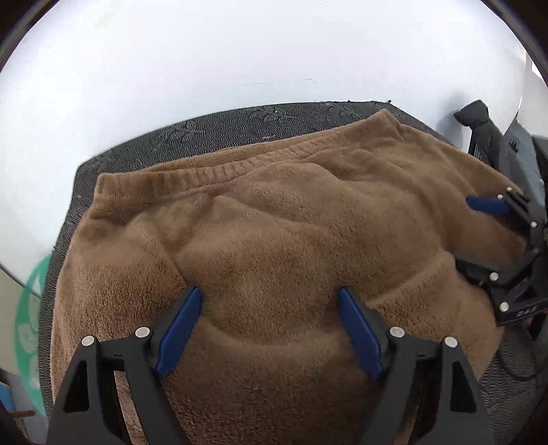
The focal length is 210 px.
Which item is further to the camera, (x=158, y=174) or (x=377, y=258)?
(x=158, y=174)

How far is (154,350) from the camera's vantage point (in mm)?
61

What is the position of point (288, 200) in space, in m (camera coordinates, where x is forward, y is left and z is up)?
(0.143, -0.011, 0.021)

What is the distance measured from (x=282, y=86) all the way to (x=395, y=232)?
0.344 meters

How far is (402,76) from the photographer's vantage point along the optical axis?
1.168ft

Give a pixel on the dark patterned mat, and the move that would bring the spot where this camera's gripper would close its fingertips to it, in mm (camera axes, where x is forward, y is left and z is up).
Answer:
(239, 120), offset (181, 52, 217)

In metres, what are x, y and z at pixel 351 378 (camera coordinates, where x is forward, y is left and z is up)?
(0.076, -0.038, -0.070)

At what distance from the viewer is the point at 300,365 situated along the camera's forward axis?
0.271ft

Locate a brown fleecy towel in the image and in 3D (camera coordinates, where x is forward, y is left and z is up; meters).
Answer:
(274, 223), at (0.133, -0.002, 0.004)

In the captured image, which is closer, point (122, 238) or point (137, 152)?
point (122, 238)

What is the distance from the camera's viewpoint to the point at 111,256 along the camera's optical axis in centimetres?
11.4

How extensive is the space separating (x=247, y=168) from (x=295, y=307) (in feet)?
0.396

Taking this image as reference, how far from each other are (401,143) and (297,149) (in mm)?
152

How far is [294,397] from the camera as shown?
72 mm

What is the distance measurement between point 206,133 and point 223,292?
0.264m

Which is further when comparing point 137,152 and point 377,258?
point 137,152

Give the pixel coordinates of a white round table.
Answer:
(239, 52)

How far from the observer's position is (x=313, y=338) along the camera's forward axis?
0.094 meters

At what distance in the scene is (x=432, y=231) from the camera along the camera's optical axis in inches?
5.10

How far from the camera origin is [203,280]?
0.114 meters
